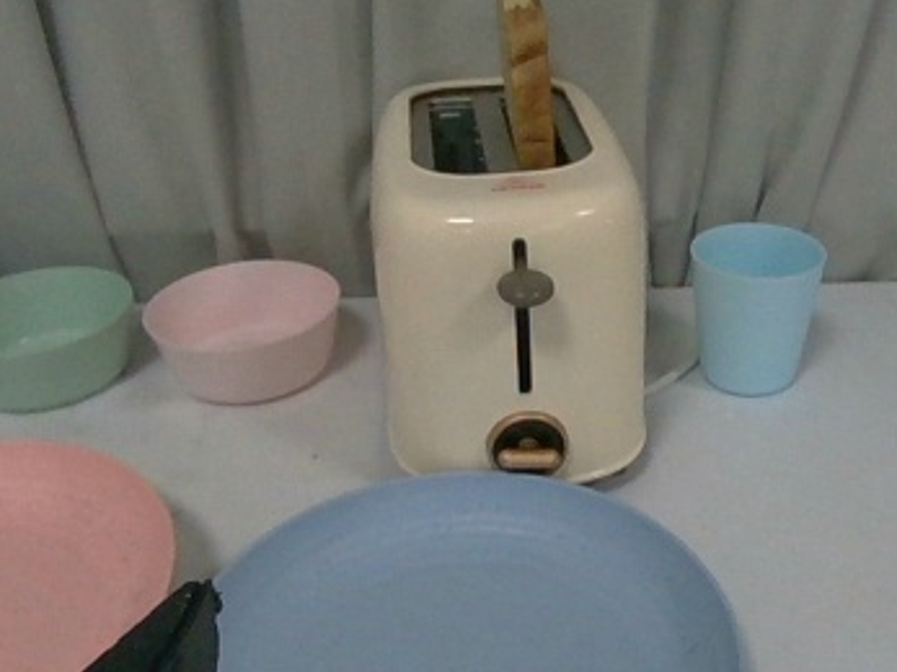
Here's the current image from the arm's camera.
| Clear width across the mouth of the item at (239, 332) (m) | 0.108 m |
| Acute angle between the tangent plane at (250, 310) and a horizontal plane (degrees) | 61° |
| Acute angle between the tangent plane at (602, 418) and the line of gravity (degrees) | 4° |
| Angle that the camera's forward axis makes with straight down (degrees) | 61° |
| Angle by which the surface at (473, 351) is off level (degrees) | 87° |
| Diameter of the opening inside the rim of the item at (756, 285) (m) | 0.075 m |
